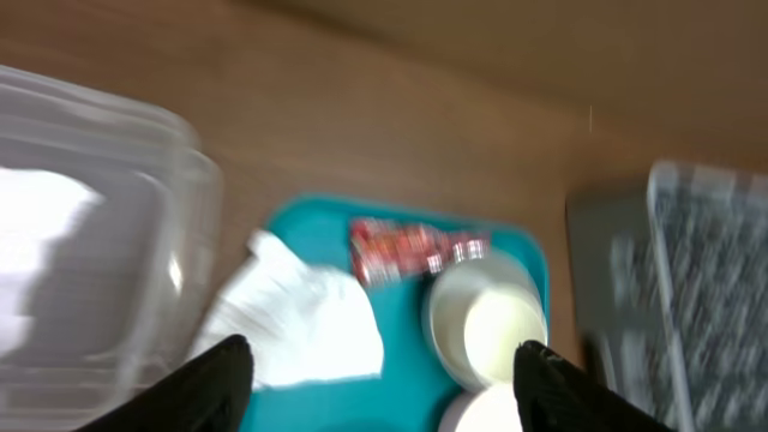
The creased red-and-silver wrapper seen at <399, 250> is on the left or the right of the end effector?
Hmm, right.
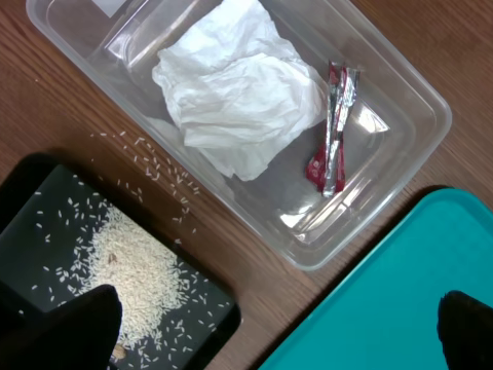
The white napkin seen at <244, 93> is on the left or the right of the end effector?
Hmm, left.
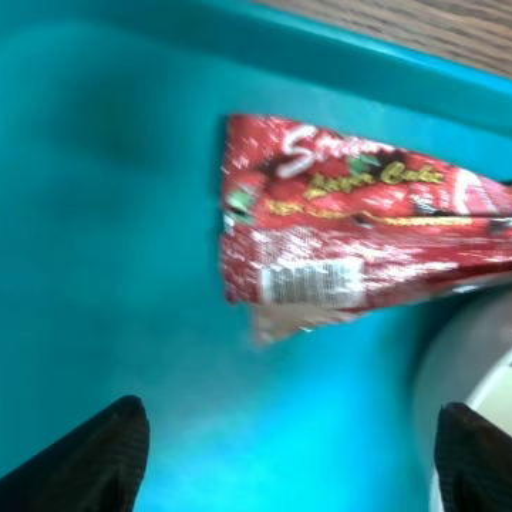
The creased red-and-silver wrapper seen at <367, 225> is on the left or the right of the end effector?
Hmm, right.
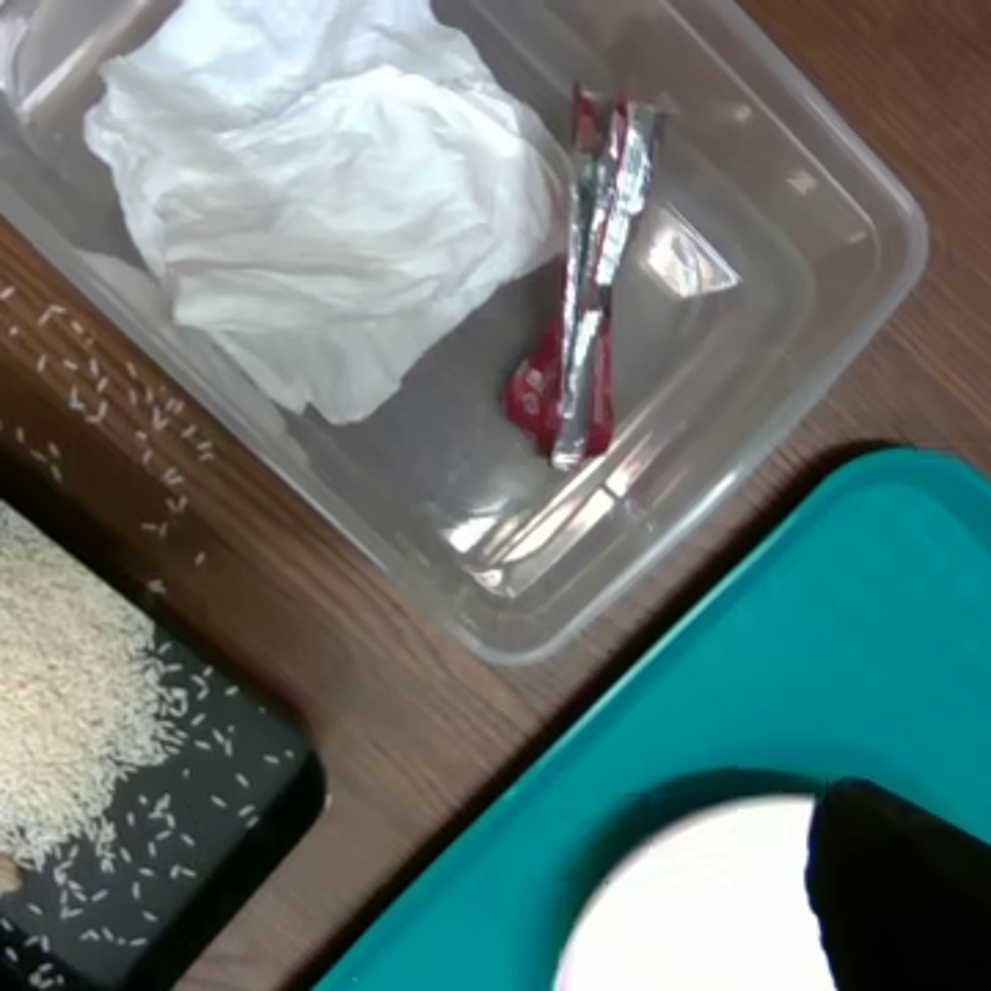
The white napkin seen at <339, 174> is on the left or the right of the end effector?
Hmm, left.
